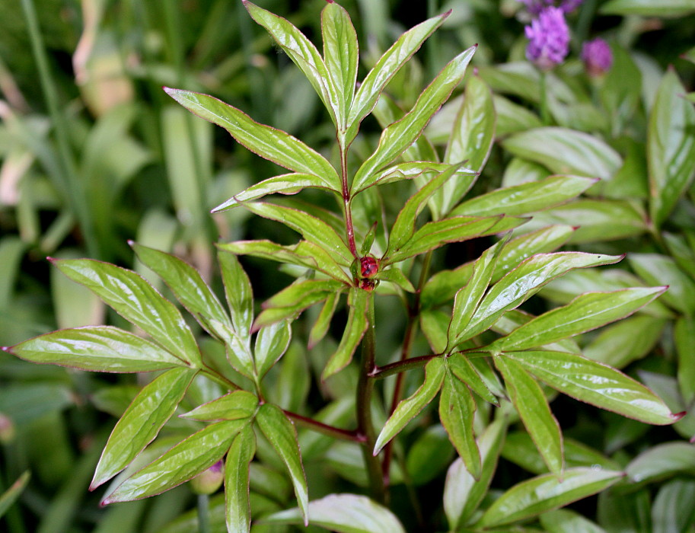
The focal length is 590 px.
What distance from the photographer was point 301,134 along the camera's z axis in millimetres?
1283

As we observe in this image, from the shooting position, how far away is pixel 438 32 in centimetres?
114

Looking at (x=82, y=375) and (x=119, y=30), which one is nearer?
(x=82, y=375)

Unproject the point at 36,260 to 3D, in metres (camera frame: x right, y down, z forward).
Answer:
(-0.63, -0.01, 1.20)

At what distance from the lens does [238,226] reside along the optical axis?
108cm

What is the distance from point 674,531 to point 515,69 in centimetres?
55

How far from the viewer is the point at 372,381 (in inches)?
15.8

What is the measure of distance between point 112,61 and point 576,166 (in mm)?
1064

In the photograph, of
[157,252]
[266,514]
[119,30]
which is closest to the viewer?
[157,252]

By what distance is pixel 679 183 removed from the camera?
0.61m

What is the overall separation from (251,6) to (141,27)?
79cm

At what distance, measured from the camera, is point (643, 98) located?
2.71 ft

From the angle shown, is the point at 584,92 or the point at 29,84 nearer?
the point at 584,92

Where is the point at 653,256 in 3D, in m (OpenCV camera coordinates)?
(0.31, -0.01, 0.61)

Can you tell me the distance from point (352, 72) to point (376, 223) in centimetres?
10

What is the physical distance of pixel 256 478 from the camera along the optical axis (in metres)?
0.55

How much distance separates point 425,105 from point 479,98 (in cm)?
17

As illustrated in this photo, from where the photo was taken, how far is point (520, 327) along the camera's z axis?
38cm

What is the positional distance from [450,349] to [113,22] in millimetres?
1197

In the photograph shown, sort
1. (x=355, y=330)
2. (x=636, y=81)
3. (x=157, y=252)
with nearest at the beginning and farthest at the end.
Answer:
(x=355, y=330), (x=157, y=252), (x=636, y=81)

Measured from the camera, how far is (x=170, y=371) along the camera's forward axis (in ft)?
1.33

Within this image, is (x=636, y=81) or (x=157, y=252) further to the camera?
(x=636, y=81)

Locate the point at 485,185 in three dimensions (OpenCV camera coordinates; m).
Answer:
(0.18, -0.10, 0.75)
